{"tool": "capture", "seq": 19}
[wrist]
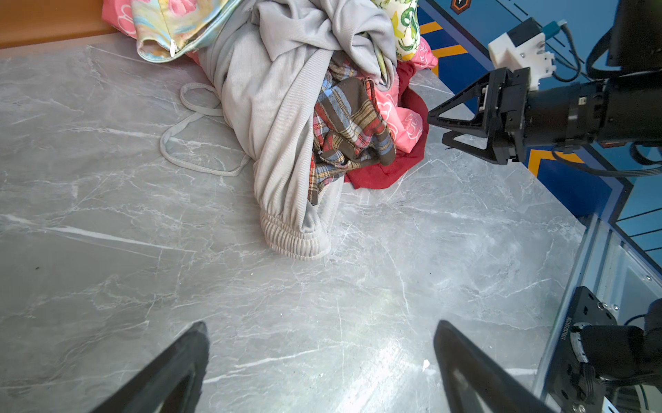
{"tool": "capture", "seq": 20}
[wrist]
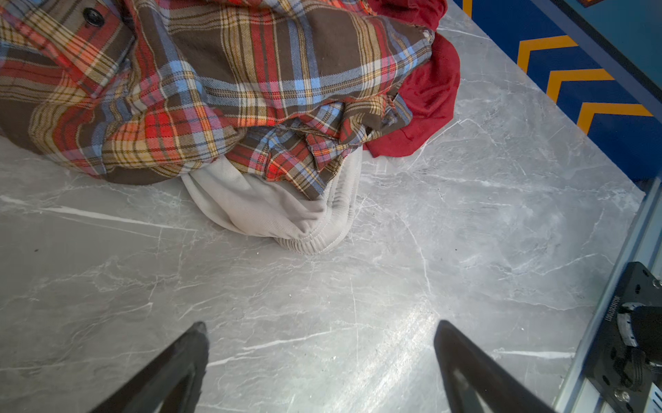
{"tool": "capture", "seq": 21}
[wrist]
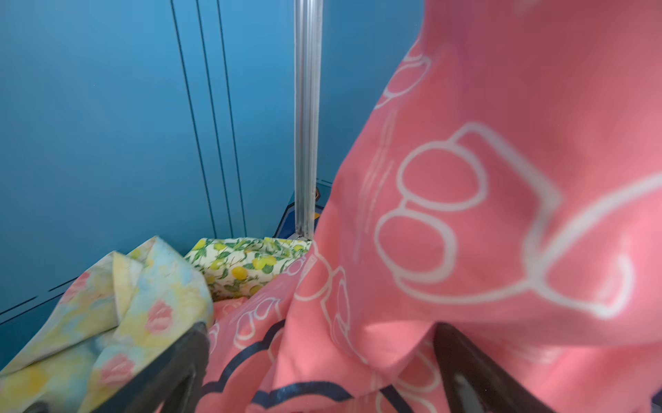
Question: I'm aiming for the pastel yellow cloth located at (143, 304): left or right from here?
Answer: left

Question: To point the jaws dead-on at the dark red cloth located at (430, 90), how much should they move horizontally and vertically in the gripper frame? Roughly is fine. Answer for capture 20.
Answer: right by 165 millimeters, then up by 74 millimeters

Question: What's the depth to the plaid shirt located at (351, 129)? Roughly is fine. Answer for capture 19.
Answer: 267 millimeters

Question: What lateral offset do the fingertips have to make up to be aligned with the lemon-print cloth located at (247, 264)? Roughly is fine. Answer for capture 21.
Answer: left by 118 millimeters

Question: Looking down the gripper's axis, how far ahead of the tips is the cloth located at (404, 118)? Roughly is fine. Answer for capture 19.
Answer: 315 millimeters

